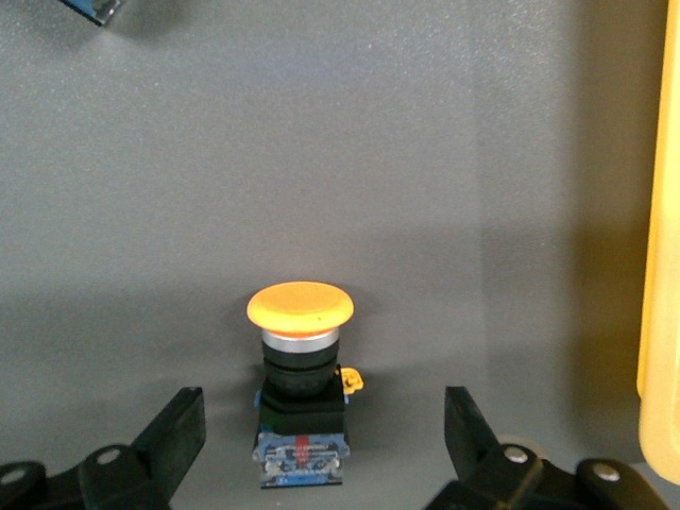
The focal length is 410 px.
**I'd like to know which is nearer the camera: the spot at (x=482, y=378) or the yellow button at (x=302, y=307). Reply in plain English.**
Comparing how far the spot at (x=482, y=378) and the yellow button at (x=302, y=307) are from the camera, the nearer is the yellow button at (x=302, y=307).

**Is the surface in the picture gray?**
Yes, it is gray.

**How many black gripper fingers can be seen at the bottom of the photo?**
Two.

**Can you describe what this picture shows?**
A push button with a round yellow cap and a black body lies on a gray surface between two black gripper fingers, with part of a yellow object along the right edge.

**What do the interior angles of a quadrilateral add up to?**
360 degrees.

